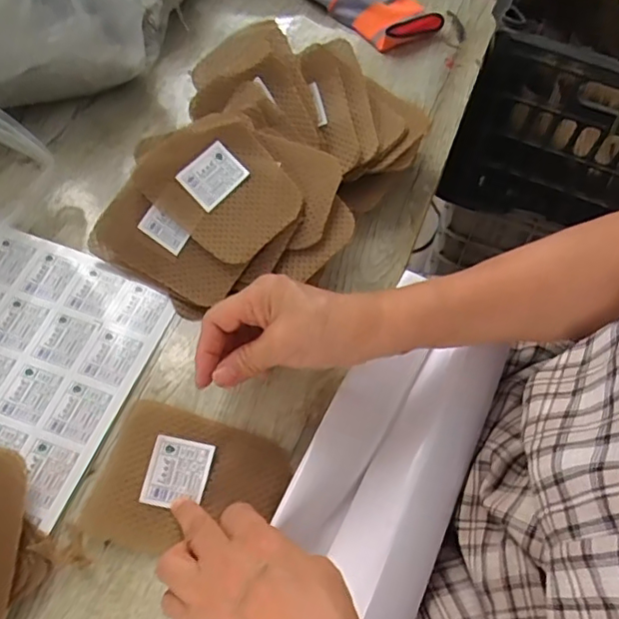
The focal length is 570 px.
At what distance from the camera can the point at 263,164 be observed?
460mm

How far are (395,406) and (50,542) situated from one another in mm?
242

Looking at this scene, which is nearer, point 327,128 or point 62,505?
point 62,505

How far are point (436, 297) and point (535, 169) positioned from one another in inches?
16.57

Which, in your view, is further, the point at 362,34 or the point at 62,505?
the point at 362,34

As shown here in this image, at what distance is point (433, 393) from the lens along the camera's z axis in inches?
16.03

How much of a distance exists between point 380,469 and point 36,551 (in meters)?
0.23

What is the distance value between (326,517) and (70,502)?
172 mm

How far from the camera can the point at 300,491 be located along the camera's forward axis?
15.42 inches

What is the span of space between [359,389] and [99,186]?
0.31 metres

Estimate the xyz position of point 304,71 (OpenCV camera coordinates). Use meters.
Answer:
(-0.004, -0.201, 0.483)

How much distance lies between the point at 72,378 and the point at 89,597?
14.9 centimetres

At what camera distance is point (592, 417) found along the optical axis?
27.3 cm

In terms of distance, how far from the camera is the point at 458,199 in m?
0.80

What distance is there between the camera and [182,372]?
1.430 ft

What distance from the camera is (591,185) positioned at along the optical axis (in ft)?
2.24

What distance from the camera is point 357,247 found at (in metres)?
0.49

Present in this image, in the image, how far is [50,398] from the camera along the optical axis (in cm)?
42.8

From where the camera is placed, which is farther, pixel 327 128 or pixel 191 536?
pixel 327 128

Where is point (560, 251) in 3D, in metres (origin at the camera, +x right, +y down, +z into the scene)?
(0.165, -0.038, 0.365)

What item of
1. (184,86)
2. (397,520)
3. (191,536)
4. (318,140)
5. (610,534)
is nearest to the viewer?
(610,534)

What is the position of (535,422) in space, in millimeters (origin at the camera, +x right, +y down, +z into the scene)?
(124, 62, 305)

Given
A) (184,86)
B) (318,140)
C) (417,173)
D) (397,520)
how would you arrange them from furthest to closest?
1. (184,86)
2. (417,173)
3. (318,140)
4. (397,520)
